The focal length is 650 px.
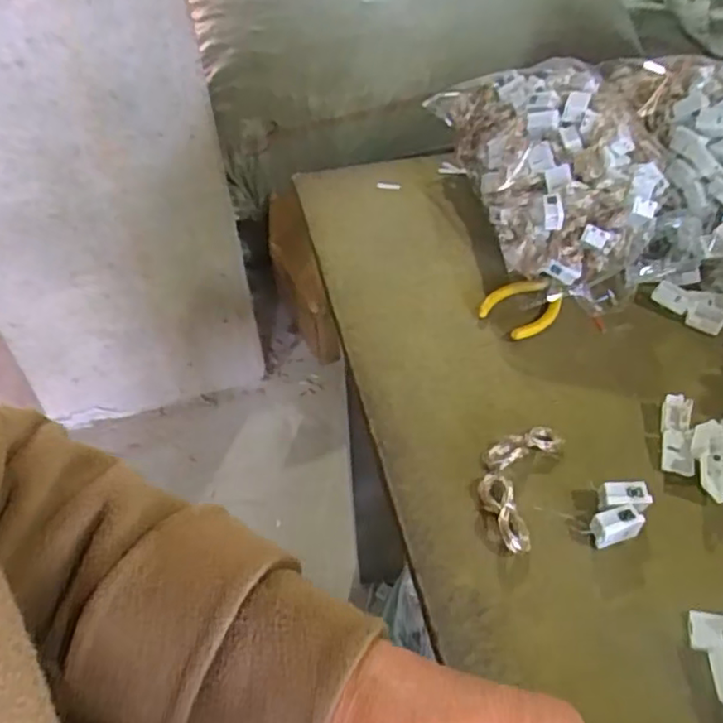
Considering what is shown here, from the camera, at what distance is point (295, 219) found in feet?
4.391

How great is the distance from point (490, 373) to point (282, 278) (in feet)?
3.621

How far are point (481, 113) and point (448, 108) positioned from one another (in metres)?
0.057

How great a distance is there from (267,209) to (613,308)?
0.947m

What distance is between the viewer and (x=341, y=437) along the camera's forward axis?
4.171ft

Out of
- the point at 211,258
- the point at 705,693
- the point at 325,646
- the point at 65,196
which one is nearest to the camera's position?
the point at 325,646

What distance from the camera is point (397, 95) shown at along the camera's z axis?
50.14 inches

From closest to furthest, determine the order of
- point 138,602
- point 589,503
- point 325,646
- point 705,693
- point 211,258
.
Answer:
point 325,646 < point 138,602 < point 705,693 < point 589,503 < point 211,258

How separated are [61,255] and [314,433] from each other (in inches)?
21.85

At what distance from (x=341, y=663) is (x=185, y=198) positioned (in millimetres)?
935

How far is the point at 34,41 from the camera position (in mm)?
816

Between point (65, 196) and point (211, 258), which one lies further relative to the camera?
point (211, 258)

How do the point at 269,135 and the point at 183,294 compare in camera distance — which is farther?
the point at 269,135

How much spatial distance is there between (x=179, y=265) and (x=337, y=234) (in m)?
0.614

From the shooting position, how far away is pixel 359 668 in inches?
8.71

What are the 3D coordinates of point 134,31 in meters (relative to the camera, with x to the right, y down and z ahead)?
(-0.286, -0.416, 0.828)

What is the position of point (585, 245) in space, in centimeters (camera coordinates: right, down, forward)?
(16.3, -8.4, 47.5)

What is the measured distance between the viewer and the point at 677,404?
42.7cm

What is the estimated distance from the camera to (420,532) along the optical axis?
1.264 feet

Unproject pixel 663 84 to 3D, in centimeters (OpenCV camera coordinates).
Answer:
(25.7, -23.6, 55.6)

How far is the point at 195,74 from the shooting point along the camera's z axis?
0.889m

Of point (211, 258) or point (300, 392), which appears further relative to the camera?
point (300, 392)

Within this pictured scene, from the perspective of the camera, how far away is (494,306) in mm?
504
